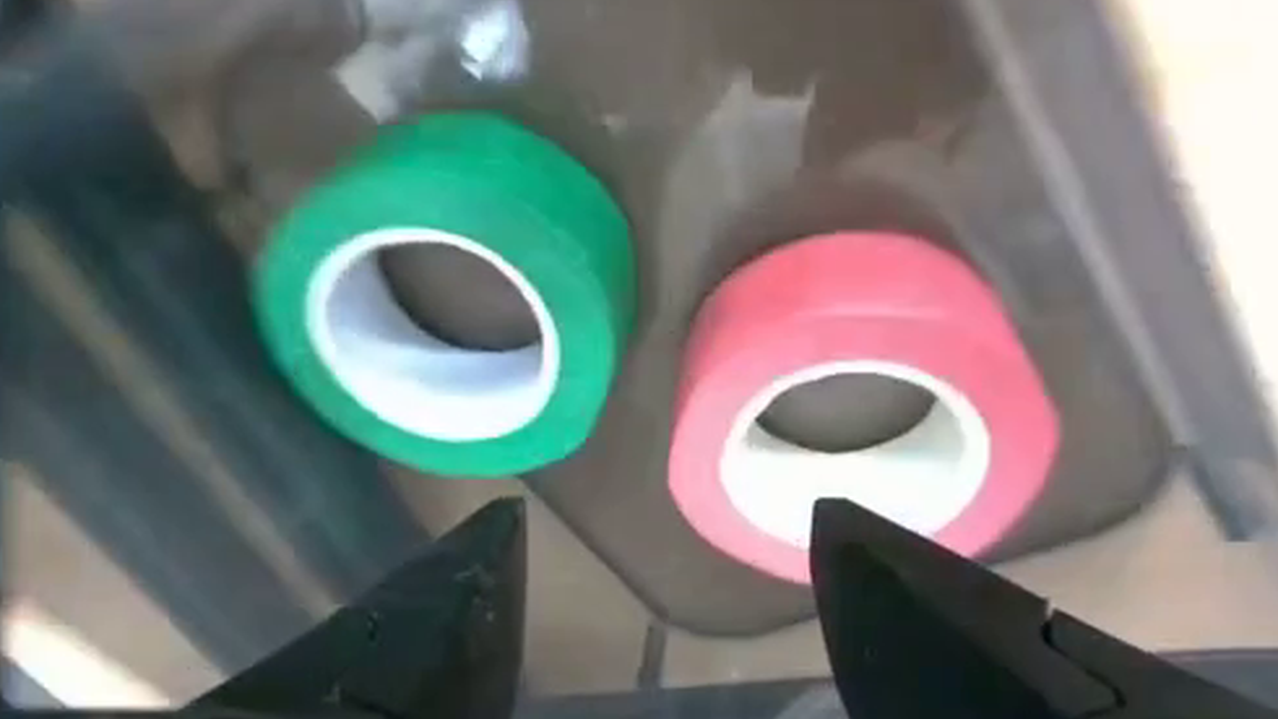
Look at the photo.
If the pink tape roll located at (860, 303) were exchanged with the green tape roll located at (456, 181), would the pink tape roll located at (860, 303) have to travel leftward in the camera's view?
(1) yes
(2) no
(1)
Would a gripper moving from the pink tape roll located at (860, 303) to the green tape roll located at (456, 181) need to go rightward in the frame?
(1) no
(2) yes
(1)
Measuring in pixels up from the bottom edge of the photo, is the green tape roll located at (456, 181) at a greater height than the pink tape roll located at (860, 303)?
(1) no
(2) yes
(2)
